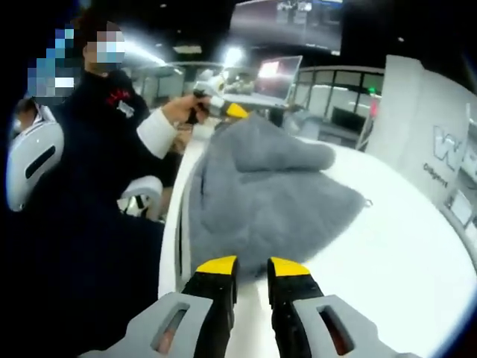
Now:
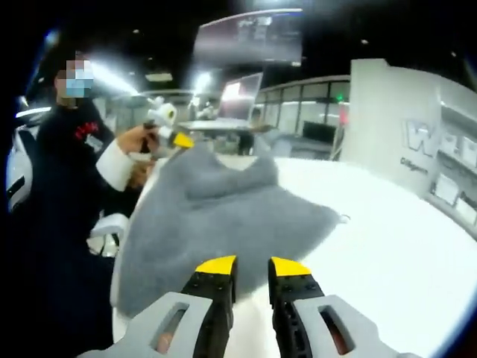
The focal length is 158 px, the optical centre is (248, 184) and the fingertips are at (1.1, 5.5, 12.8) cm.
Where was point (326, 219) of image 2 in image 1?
[355, 202]
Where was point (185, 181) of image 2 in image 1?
[236, 152]
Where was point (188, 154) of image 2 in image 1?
[241, 125]
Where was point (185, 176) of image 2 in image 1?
[236, 146]
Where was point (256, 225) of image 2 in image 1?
[296, 204]
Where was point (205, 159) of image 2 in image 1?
[258, 132]
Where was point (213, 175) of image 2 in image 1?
[265, 149]
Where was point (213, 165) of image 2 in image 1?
[266, 139]
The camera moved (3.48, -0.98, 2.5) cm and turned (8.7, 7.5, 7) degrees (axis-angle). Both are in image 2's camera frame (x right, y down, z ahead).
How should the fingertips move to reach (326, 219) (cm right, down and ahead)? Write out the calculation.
Same point in image 1: (355, 202)
Lens distortion: too large to triangulate
Depth by eye ≈ 26.2 cm
Right of the camera ≈ 14.6 cm
Down from the camera ≈ 6.4 cm
From the fingertips = (right, down, depth) - fingertips = (14.6, 6.4, 26.2) - (1.1, 5.5, 12.8) = (13.5, 0.9, 13.4) cm
Between the fingers? no
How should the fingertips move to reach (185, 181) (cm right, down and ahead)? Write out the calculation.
Same point in image 1: (236, 152)
Lens distortion: too large to triangulate
Depth by eye ≈ 26.4 cm
Right of the camera ≈ -11.1 cm
Down from the camera ≈ -0.6 cm
From the fingertips = (right, down, depth) - fingertips = (-11.1, -0.6, 26.4) - (1.1, 5.5, 12.8) = (-12.2, -6.1, 13.6) cm
Between the fingers? no
